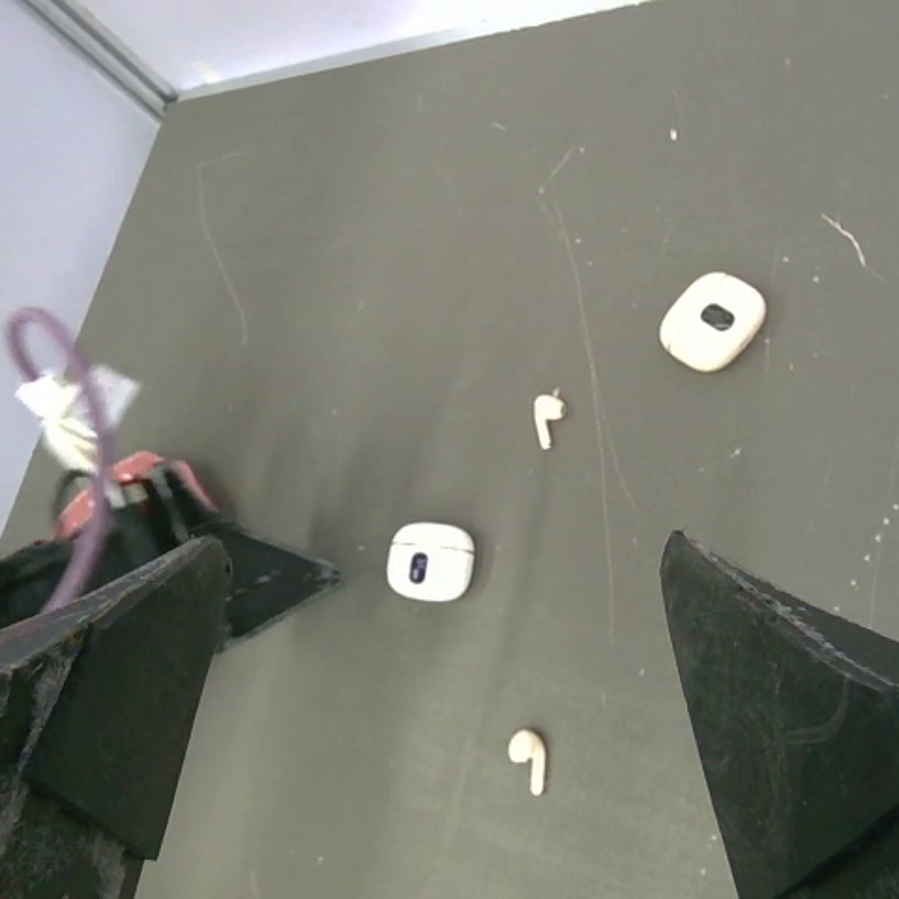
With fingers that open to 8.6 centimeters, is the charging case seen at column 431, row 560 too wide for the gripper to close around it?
no
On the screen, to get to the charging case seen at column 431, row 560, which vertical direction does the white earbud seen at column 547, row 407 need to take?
down
